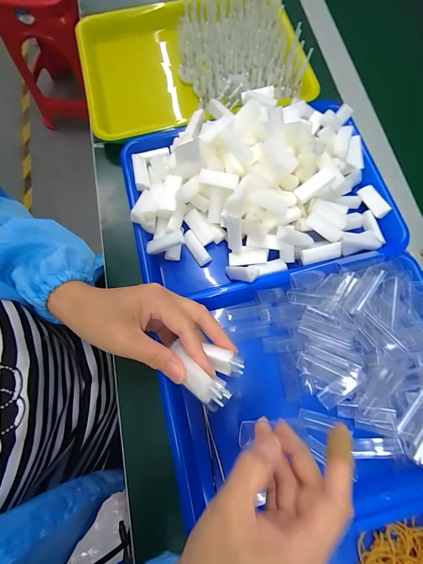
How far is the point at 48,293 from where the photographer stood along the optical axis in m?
0.250

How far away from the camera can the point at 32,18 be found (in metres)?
0.850

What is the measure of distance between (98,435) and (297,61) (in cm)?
59.5

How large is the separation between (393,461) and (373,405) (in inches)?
2.64

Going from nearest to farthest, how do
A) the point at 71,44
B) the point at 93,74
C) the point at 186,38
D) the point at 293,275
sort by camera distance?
the point at 293,275
the point at 186,38
the point at 93,74
the point at 71,44

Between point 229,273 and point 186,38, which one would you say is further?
point 186,38

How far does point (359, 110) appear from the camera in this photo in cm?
147.9

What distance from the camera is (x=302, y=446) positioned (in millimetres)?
216

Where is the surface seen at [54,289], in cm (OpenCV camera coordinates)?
(-14.4, 0.7, 24.9)

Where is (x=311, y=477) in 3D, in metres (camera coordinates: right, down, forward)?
(0.075, 0.145, 0.202)

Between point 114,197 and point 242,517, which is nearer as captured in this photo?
point 242,517

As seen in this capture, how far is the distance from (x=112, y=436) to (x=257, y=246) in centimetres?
36.4

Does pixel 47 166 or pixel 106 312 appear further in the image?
pixel 47 166

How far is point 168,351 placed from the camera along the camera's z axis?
0.778 feet

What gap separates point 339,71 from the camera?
59.48 inches

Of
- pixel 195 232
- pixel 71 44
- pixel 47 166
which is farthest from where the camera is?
pixel 47 166

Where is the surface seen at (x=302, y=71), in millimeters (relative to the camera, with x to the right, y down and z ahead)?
(129, -299, 386)

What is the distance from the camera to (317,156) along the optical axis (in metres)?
0.312

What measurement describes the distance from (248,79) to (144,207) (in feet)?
0.899

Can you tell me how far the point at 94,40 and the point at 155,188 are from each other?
31.7 centimetres

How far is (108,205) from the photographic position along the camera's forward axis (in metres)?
0.921

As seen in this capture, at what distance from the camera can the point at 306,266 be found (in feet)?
1.072

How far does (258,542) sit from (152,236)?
30.1 cm
